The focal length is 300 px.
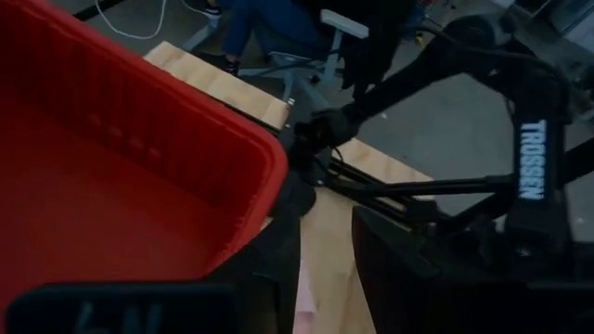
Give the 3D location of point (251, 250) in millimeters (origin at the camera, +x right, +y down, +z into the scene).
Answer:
(-11, 19, 70)

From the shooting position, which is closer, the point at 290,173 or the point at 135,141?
the point at 135,141

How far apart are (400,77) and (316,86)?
177.6 centimetres

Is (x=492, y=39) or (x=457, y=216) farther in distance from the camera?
(x=457, y=216)

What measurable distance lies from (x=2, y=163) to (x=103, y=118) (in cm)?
13.9

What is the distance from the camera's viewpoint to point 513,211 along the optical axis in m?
0.361

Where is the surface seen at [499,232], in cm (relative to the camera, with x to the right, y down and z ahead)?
(26.6, 8.3, 39.5)

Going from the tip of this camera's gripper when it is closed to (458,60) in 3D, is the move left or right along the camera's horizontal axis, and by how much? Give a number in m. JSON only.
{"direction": "right", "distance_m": 0.170}

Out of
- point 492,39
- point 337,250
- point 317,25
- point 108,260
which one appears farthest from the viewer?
point 317,25

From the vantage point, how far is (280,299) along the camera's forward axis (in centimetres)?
6.1

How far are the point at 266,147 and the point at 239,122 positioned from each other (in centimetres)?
4.6

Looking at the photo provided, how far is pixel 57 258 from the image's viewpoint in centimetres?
37.2

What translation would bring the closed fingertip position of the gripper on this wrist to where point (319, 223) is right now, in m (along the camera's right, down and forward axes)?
(0.030, 0.086, 0.481)

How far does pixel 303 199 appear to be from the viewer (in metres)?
0.586

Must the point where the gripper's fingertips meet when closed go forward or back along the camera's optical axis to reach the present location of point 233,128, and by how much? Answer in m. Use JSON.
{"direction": "forward", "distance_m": 0.267}

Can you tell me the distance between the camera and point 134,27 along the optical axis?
77.21 inches

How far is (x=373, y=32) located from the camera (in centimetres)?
145.6

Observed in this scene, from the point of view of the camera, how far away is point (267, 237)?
0.078m

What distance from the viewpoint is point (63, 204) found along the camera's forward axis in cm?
40.7

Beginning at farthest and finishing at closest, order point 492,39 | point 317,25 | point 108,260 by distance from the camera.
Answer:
point 317,25
point 108,260
point 492,39

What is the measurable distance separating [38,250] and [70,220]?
0.154ft

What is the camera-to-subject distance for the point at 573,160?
449 mm

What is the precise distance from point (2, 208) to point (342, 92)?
6.847 ft

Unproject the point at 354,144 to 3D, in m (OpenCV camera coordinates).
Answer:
(0.137, -0.064, 0.756)

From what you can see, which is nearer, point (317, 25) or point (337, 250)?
point (337, 250)

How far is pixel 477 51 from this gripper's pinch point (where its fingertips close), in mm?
316

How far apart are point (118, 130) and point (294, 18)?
4.146ft
